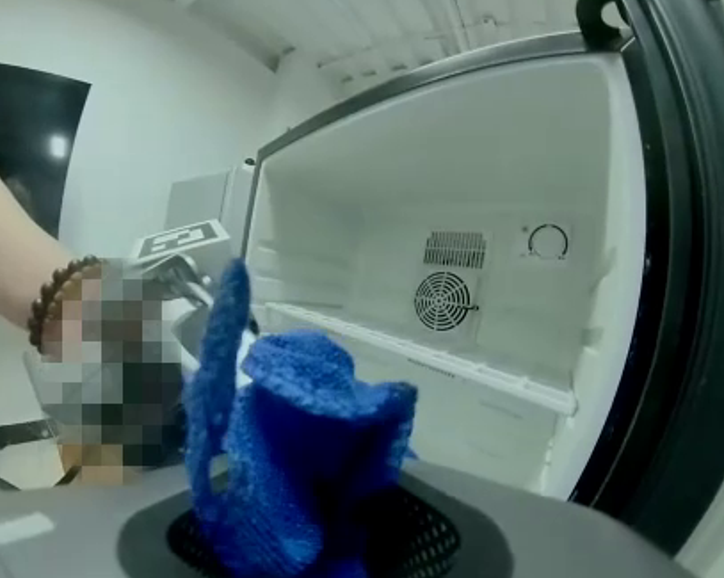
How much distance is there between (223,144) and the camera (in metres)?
1.584

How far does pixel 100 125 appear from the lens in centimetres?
92.2

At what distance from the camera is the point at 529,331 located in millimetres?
297

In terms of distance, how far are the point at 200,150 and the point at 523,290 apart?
74.63 inches

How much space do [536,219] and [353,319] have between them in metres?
0.312

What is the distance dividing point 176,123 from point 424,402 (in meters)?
1.931

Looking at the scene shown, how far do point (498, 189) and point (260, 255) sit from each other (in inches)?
12.32

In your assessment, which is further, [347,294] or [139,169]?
[139,169]

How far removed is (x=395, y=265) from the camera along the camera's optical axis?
439 millimetres

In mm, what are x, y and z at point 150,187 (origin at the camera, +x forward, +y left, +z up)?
(1229, 1186, 625)

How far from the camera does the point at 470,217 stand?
36.5 cm

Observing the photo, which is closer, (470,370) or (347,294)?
(470,370)

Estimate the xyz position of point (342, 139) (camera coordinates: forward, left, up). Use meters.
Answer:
(0.261, 0.016, 0.153)

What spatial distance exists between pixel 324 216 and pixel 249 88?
2.025 meters

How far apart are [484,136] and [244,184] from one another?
1.259 m

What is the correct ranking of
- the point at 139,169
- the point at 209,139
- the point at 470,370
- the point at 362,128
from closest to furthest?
the point at 470,370 < the point at 362,128 < the point at 139,169 < the point at 209,139

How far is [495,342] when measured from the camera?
12.68 inches

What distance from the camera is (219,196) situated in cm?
114.6

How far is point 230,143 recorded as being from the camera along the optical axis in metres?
1.624

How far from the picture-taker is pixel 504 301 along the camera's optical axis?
32.3cm

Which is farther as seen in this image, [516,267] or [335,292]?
[335,292]

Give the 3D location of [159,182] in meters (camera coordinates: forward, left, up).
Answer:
(1.269, 1.155, 0.665)

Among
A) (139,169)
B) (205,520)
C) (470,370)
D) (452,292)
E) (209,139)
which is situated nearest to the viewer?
(205,520)
